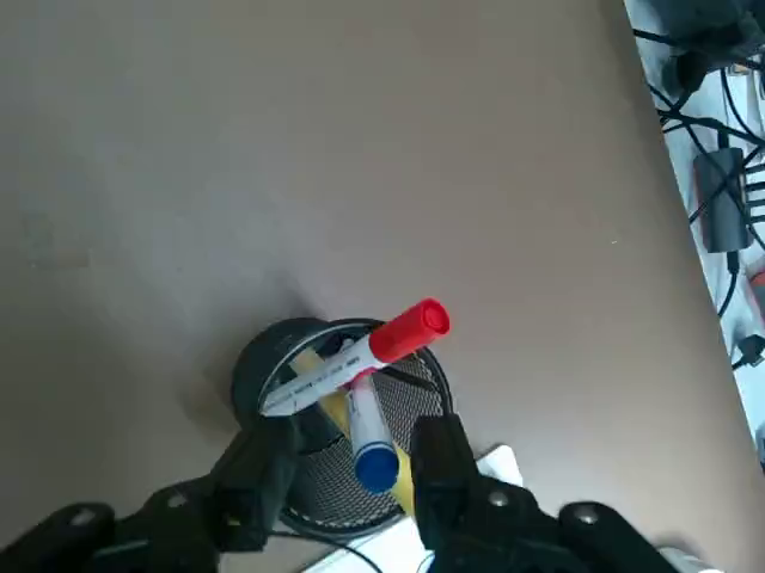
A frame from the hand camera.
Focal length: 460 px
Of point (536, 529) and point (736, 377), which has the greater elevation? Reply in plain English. Point (536, 529) is higher.
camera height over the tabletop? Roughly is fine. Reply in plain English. The camera is at 27 cm.
